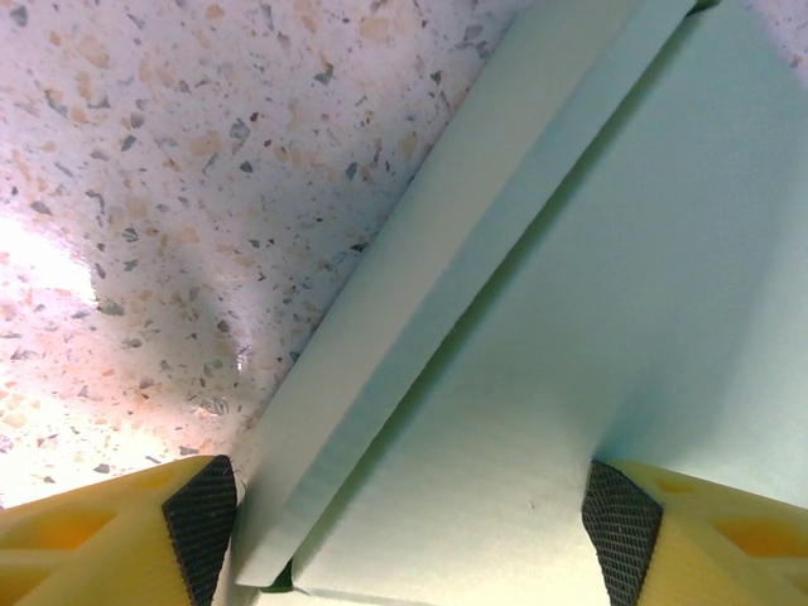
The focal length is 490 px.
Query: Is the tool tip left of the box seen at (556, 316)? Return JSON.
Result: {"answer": true}
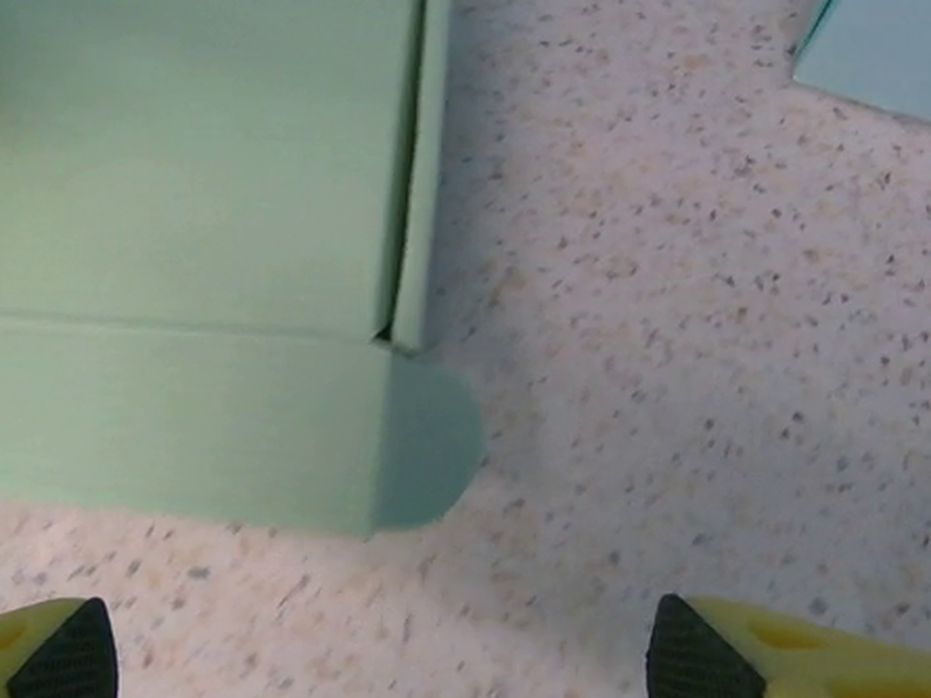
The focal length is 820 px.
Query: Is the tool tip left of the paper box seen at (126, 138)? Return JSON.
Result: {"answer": false}
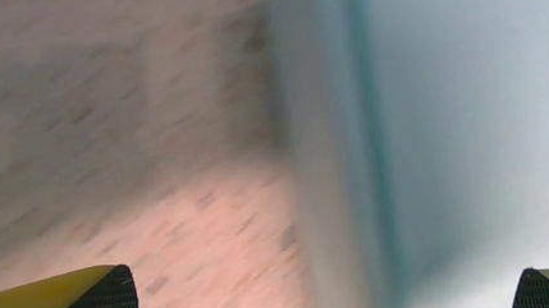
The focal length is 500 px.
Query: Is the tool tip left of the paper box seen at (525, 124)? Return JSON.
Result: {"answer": true}
